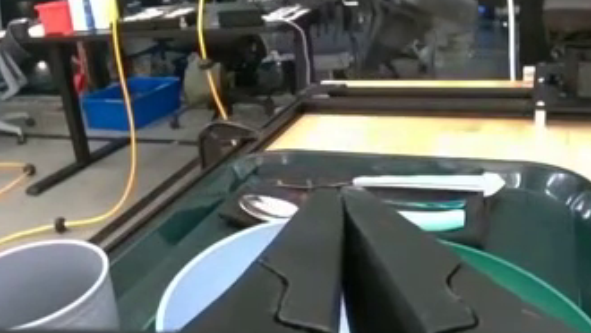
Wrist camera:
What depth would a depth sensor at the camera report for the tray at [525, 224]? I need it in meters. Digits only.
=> 0.49
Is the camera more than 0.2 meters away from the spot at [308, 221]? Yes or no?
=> No.
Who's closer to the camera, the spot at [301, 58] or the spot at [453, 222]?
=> spot at [453, 222]
